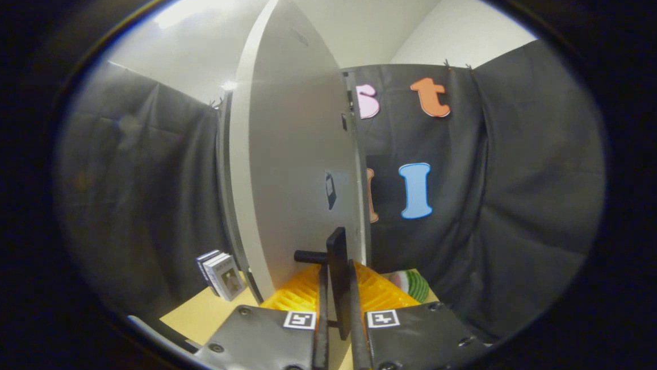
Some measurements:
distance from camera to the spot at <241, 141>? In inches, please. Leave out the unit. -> 3.7
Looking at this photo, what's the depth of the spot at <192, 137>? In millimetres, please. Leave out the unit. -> 875
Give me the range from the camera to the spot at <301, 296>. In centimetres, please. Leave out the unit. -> 8.8
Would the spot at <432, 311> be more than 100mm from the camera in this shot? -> No
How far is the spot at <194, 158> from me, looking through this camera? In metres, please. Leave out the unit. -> 0.892
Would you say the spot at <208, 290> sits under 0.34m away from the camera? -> No
